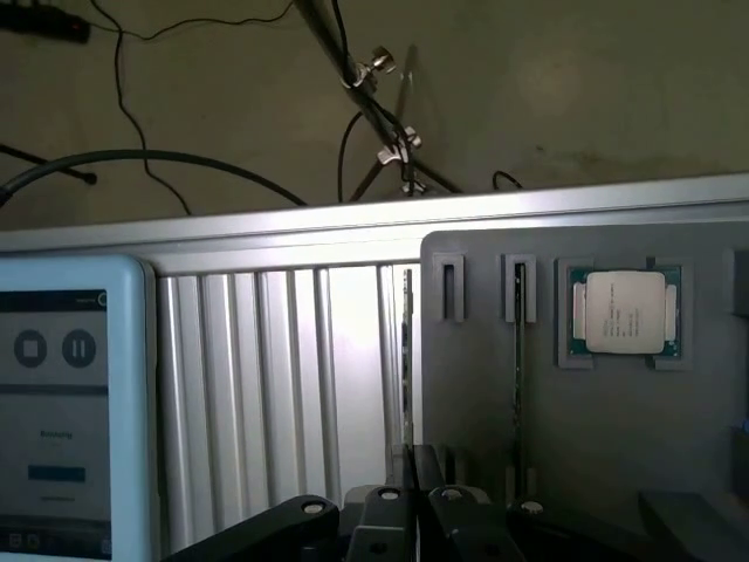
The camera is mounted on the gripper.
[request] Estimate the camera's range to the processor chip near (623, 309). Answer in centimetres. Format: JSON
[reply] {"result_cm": 23.7}
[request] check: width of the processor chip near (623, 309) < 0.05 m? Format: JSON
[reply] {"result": true}
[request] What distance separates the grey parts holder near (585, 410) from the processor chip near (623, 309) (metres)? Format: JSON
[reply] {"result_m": 0.060}
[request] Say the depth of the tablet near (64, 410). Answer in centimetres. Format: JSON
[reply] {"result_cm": 28.5}
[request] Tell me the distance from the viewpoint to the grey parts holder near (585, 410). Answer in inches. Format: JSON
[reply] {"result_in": 10.0}
